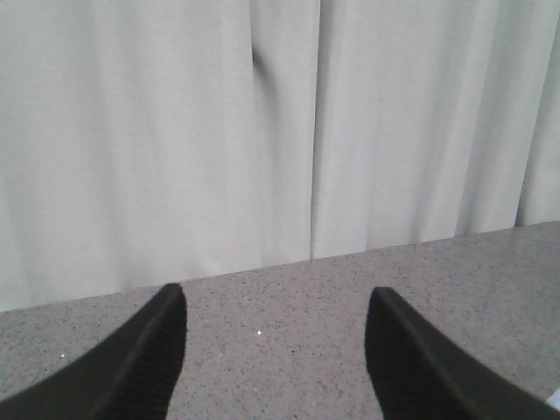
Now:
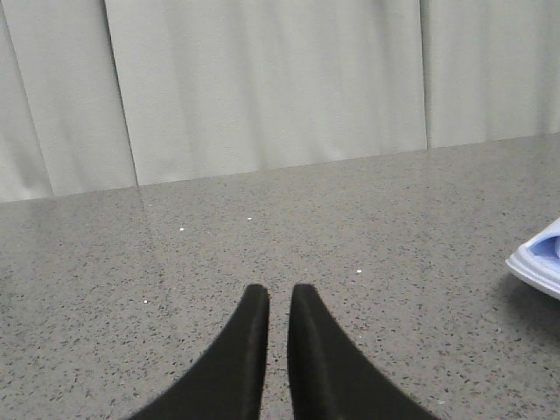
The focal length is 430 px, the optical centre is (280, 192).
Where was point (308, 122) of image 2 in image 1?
[184, 235]
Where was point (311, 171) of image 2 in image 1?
hidden
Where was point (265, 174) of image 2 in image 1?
[128, 300]
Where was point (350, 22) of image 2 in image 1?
[240, 135]
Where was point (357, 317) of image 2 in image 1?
out of view
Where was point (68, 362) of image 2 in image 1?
out of view
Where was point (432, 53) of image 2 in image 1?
[324, 171]
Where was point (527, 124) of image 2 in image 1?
[402, 233]
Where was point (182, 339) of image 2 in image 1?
out of view
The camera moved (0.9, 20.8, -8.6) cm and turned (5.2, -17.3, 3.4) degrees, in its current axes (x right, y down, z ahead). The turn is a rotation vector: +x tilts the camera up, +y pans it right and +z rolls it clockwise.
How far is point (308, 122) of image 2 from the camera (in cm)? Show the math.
In image 1: (184, 235)
Lens distortion: small
Without the rotation = (184, 235) rotated by (-5.2, 17.3, -3.4) degrees = (319, 276)
Disparity in y = 276 − 122 = 154 px
Pixels from centre = 276 − 192 = 84 px
Depth = (focal length × move down − pixels from centre × move ahead) ÷ disparity = (430 × 20.8 − 84 × (-8.6)) ÷ 154 = (8944 − (-722.4)) ÷ 154 = 9666.4 ÷ 154 = 62.8 cm
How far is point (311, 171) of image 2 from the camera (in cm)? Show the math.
In image 1: hidden, so can't triangulate
Estimated depth ≈ 60.3 cm
